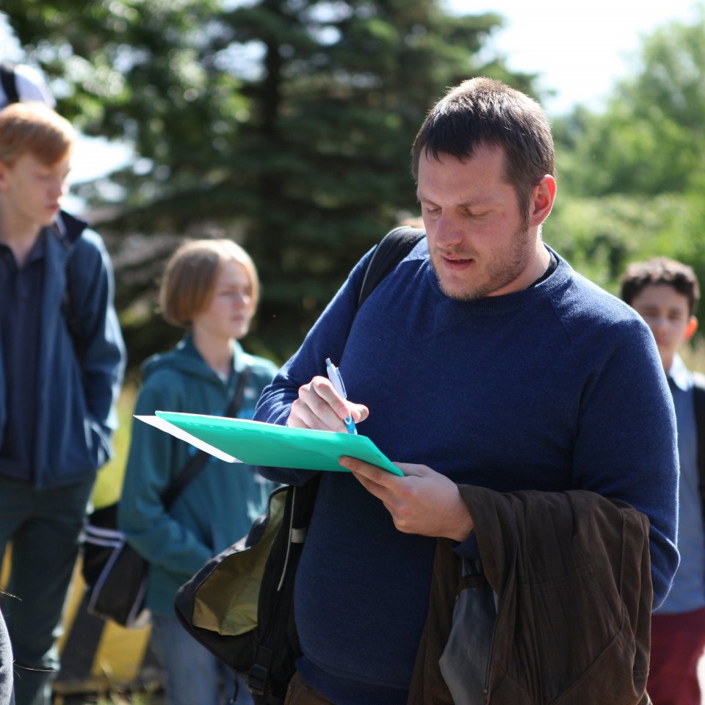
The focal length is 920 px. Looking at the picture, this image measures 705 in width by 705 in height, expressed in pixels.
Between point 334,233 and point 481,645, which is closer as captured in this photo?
point 481,645

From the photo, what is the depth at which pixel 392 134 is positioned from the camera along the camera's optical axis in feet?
66.4

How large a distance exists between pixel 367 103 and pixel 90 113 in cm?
1057

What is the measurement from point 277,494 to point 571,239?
22.8 metres

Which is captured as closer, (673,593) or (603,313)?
(603,313)

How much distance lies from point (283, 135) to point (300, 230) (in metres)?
2.92

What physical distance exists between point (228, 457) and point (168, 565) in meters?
1.68

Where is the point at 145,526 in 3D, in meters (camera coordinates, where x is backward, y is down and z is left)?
(-3.63, 0.69, 0.81)

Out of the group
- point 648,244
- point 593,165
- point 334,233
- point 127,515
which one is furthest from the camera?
point 593,165

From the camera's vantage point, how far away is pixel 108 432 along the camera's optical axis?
3873 millimetres

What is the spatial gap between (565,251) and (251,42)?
9364mm

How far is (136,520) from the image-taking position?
3.65m

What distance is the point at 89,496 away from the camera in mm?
3885

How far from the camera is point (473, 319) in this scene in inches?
86.0

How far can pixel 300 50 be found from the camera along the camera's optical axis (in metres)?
21.4

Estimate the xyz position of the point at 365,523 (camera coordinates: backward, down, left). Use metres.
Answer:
(-2.23, 0.41, -0.03)

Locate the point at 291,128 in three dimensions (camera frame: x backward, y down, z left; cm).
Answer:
(-2042, -496, 136)

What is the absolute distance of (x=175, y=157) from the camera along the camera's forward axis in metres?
20.5

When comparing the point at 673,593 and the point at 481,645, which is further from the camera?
the point at 673,593

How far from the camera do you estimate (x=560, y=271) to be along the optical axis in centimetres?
222

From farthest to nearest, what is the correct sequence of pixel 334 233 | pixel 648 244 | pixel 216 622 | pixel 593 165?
pixel 593 165 → pixel 648 244 → pixel 334 233 → pixel 216 622

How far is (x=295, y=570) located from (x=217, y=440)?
64 cm

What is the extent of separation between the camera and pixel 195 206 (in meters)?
20.8
